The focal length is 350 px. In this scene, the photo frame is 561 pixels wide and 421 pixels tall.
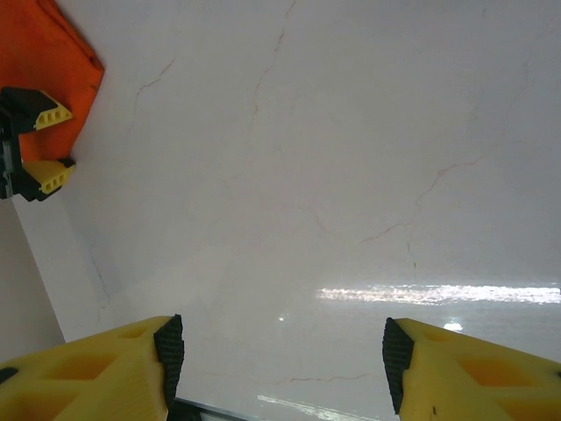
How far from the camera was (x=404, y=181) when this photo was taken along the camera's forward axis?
260 millimetres

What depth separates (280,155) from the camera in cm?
30.9

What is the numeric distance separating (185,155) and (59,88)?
19.9 centimetres

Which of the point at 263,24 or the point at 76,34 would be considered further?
the point at 76,34

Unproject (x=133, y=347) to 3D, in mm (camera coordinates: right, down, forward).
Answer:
(-30, 29, 72)

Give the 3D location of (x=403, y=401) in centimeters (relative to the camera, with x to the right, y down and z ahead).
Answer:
(3.0, 4.5, 8.1)

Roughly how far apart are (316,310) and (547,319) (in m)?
0.179

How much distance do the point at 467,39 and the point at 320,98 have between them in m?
0.107

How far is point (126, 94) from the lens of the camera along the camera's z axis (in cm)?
38.9

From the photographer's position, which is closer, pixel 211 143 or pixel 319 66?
pixel 319 66

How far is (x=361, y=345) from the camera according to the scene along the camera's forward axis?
31.7 centimetres

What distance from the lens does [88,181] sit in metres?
0.472

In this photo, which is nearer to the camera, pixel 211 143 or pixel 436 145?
pixel 436 145

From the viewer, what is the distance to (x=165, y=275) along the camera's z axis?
43.9cm

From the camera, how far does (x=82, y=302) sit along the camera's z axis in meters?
0.573

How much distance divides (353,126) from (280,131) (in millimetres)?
67

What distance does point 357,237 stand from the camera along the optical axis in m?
0.292
